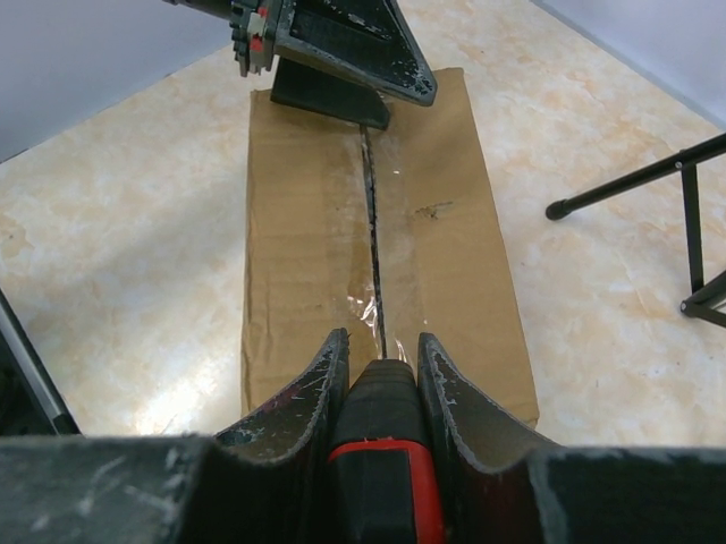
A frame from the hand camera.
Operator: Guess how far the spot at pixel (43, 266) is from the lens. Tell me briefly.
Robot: 500 millimeters or so.
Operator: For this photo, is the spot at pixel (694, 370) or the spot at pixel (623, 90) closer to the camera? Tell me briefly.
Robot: The spot at pixel (694, 370) sits closer.
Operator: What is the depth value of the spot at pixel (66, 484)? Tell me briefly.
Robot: It's 34 millimeters away.
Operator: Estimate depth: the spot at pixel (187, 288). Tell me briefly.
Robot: Approximately 481 millimeters.
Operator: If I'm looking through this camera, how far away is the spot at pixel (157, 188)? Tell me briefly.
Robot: About 536 millimeters.
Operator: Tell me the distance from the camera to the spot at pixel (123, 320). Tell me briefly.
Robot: Approximately 470 millimeters.
